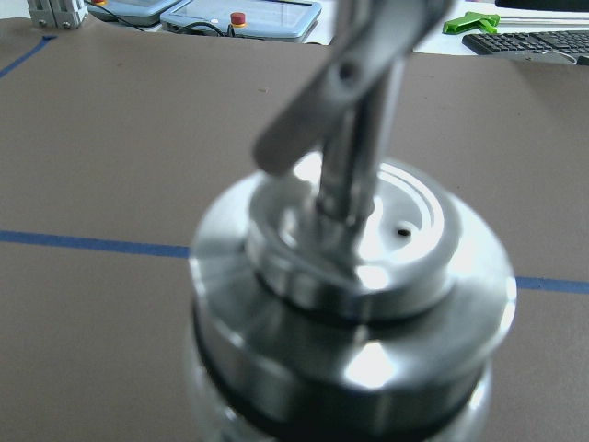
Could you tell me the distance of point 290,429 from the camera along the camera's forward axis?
0.08 metres

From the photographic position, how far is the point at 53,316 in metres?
0.25

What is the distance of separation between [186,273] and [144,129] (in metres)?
0.19

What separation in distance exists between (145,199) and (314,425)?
282 millimetres

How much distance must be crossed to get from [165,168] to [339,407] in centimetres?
31.7

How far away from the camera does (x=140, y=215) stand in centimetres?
31.5

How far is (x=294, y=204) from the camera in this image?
82 millimetres

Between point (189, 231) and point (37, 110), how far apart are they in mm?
243

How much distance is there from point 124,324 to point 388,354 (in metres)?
0.21

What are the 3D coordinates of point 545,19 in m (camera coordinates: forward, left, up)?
(1.014, -0.598, 0.479)

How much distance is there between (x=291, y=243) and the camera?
0.250ft

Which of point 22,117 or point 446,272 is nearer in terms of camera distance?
point 446,272

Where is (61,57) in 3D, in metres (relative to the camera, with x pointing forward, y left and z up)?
(0.514, 0.284, 0.196)

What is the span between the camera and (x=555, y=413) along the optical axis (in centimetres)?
21.8

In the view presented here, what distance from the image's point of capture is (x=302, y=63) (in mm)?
538

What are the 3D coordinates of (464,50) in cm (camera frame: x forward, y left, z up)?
(86.6, -34.3, 34.5)

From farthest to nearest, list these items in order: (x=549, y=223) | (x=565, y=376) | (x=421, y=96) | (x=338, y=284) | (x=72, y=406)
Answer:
1. (x=421, y=96)
2. (x=549, y=223)
3. (x=565, y=376)
4. (x=72, y=406)
5. (x=338, y=284)

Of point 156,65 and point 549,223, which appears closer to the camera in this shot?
point 549,223

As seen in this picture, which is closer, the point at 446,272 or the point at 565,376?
the point at 446,272

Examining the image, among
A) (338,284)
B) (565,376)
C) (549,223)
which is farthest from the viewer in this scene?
(549,223)

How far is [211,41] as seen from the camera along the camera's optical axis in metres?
0.58

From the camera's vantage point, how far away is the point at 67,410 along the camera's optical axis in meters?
0.21

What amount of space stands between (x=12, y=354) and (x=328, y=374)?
0.23 m
